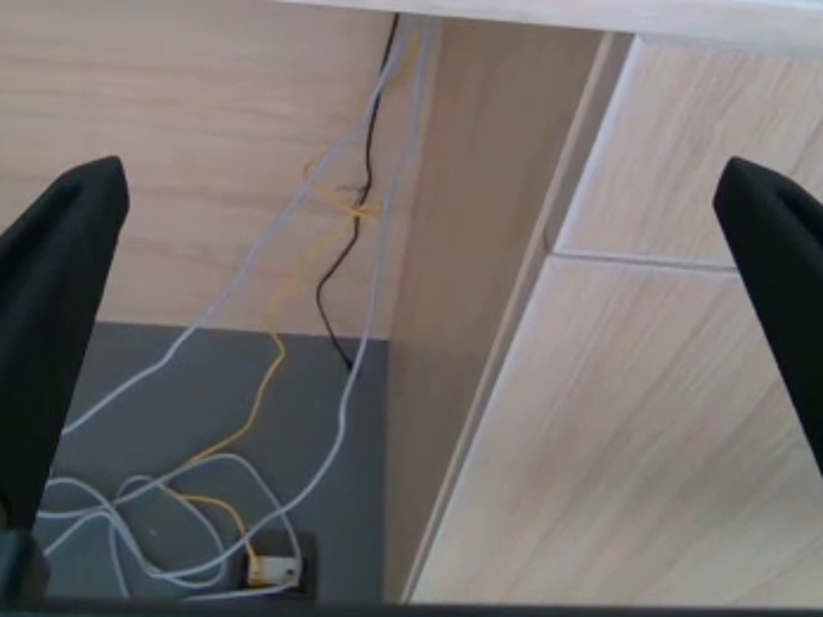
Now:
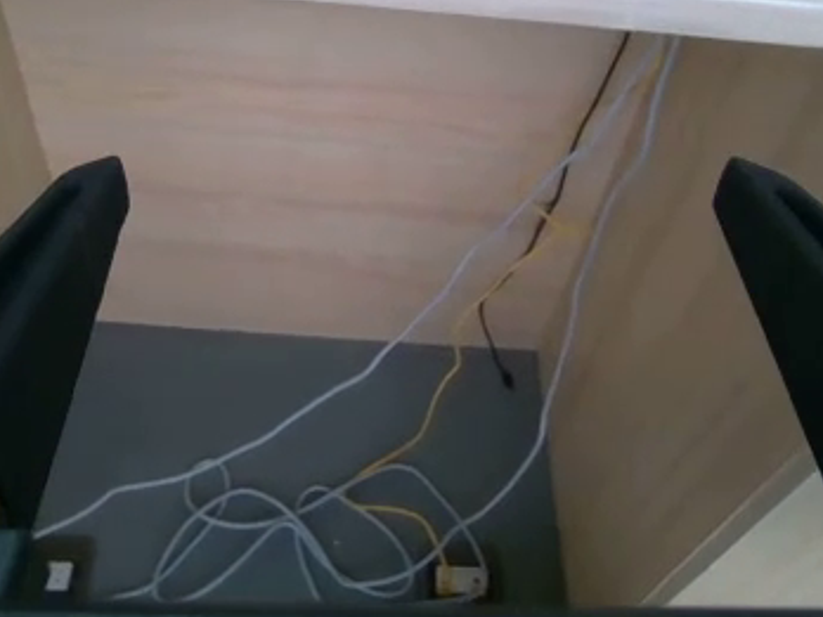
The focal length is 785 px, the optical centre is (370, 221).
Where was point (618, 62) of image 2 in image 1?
[392, 44]
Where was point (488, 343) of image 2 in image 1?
[327, 332]
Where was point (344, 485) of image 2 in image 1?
[167, 475]
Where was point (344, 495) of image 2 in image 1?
[166, 484]
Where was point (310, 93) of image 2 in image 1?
[95, 75]
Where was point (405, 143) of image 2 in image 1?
[203, 126]
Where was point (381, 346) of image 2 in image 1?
[228, 334]
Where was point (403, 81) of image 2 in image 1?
[185, 63]
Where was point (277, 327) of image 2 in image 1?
[123, 314]
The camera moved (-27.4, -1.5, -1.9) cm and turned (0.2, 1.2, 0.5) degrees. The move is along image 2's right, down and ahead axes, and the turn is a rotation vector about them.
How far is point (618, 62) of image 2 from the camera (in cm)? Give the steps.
In image 1: (392, 44)
Lens distortion: small
With the camera's turn undone = (392, 44) rotated by (-0.2, -1.2, -0.5) degrees = (374, 47)
Disparity in x = 374 - 618 = -244 px
Pixels from centre = 374 - 370 = 4 px
Depth = (focal length * move right - pixels from centre * move ahead) / disparity = (785 * (-27.4) - 4 * (-1.9)) / (-244) = (-21509 - (-7.6)) / (-244) = -21501.4 / (-244) = 88.1 cm
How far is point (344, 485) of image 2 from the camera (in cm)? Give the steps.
In image 1: (167, 475)
Lens distortion: small
With the camera's turn undone = (167, 475) rotated by (-0.2, -1.2, -0.5) degrees = (151, 481)
Disparity in x = 151 - 344 = -193 px
Pixels from centre = 151 - 370 = -219 px
Depth = (focal length * move right - pixels from centre * move ahead) / disparity = (785 * (-27.4) - (-219) * (-1.9)) / (-193) = (-21509 - 416.1) / (-193) = -21925.1 / (-193) = 113.6 cm
